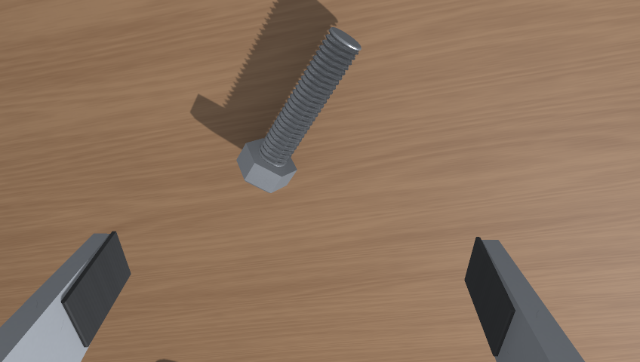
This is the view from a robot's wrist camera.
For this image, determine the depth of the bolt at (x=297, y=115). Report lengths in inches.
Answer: 7.0 inches
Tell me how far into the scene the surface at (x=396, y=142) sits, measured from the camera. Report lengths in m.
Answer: 0.204 meters
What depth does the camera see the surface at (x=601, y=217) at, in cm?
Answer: 22.6 centimeters
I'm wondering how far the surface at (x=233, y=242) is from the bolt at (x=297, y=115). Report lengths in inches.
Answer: 4.2 inches
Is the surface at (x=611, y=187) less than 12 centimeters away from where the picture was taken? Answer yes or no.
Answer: No
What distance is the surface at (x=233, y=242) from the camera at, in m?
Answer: 0.248 meters
